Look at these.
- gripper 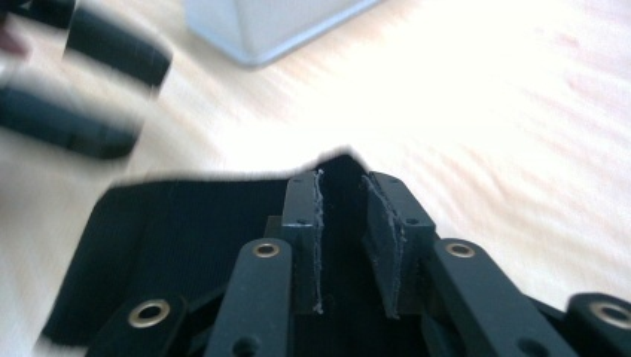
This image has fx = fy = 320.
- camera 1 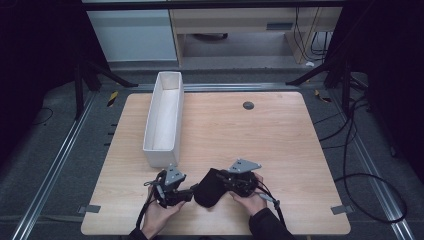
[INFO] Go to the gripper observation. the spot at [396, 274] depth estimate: 3.1 inches
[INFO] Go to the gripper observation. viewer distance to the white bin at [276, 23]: 9.0 inches
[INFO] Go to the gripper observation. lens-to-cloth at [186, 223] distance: 5.8 inches
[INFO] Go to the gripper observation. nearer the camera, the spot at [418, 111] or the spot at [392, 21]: The spot at [418, 111]
